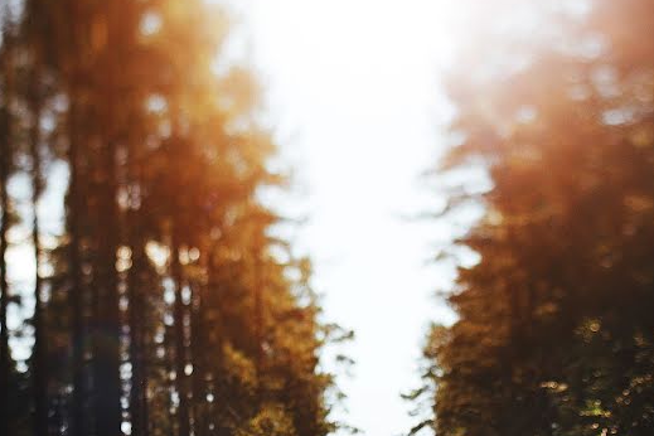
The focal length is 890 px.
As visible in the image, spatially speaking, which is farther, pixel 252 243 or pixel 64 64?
pixel 252 243

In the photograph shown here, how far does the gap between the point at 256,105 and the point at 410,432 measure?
1766 centimetres

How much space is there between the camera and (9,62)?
14082mm

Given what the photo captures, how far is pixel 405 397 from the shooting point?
134ft

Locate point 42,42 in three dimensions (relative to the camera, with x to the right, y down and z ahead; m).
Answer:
(-4.21, -2.59, 13.27)

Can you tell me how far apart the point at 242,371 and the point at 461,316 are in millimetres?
6320

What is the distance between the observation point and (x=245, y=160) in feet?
63.8

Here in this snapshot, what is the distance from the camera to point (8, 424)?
18854mm

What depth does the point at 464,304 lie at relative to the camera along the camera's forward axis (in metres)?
20.8

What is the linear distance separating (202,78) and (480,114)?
15.9 ft

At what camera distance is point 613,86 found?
1069 cm

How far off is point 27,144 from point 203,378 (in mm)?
10330

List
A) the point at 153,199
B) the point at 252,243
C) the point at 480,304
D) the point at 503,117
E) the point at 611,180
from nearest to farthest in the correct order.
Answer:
1. the point at 611,180
2. the point at 503,117
3. the point at 153,199
4. the point at 480,304
5. the point at 252,243

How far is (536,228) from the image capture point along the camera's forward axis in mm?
14166

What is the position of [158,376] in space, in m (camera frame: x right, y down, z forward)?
(-5.22, 4.89, 27.09)

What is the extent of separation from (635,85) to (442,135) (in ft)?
28.4

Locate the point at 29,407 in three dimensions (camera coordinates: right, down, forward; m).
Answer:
(-12.90, 8.22, 37.80)

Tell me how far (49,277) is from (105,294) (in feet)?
20.5

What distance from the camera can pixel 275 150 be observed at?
2164 cm

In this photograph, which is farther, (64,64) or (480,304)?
(480,304)

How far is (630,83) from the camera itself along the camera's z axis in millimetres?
10453

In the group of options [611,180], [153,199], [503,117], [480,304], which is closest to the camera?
[611,180]

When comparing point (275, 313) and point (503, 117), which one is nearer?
point (503, 117)
